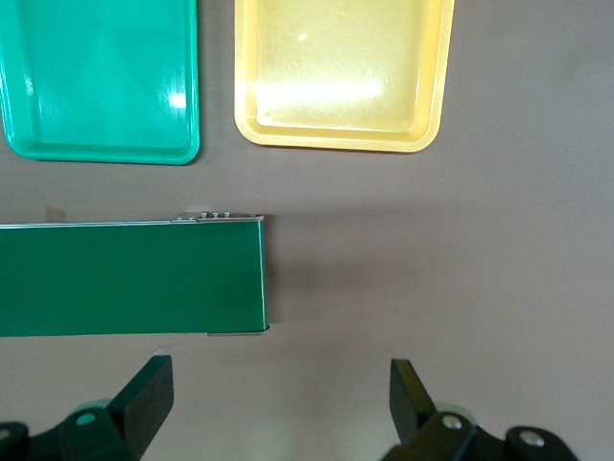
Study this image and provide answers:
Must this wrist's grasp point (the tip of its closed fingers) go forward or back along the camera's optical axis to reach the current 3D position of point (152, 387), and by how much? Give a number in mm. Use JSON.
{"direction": "back", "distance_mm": 34}

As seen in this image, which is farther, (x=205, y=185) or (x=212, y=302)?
(x=205, y=185)

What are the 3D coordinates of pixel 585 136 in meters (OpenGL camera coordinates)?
(0.383, 0.132, -0.510)

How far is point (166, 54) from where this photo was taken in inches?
18.93

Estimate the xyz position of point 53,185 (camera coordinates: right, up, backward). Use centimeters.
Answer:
(-36.2, 6.5, -51.9)

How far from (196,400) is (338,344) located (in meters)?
0.251

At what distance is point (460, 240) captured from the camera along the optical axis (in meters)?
0.542

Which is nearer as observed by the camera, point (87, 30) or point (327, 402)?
point (87, 30)

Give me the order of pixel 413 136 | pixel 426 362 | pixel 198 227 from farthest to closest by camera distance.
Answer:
1. pixel 426 362
2. pixel 413 136
3. pixel 198 227

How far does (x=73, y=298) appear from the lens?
1.581 ft

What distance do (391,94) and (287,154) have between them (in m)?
0.161

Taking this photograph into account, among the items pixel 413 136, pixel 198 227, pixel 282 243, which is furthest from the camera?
pixel 282 243

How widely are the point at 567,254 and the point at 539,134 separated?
184mm

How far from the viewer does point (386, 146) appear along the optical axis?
49.0 centimetres

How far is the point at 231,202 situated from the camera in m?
0.527

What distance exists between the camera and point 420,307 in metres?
0.565

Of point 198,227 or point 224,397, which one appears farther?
point 224,397

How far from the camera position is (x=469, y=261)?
1.803ft

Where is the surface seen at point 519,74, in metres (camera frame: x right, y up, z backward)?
(0.280, 0.210, -0.491)

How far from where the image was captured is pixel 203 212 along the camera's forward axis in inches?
20.86

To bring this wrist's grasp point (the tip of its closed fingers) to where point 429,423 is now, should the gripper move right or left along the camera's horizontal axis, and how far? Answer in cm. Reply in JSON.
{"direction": "right", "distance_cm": 4.5}

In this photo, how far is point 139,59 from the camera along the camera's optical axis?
0.482 metres

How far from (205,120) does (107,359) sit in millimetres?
403

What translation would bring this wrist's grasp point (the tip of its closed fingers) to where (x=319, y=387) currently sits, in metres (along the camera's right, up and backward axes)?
(0.028, -0.190, -0.432)

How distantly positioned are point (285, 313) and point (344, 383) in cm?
15.5

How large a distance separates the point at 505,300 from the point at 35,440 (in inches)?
23.48

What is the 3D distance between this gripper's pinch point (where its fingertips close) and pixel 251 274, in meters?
0.324
